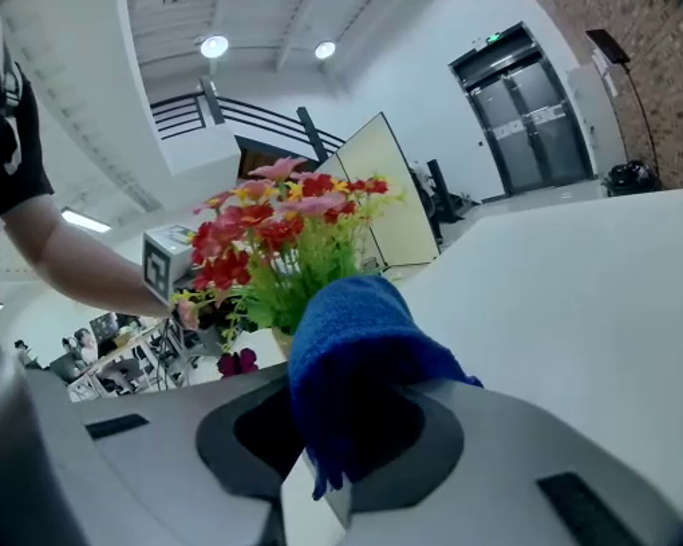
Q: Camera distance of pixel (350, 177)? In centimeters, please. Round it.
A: Roughly 261 cm
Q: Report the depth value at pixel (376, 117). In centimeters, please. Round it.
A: Roughly 186 cm
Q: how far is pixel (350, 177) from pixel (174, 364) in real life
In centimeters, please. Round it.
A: Roughly 370 cm
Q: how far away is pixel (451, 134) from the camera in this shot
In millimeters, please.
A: Roughly 3746 mm
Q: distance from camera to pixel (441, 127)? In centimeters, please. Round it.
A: Roughly 381 cm
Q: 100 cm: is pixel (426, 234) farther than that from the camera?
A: Yep
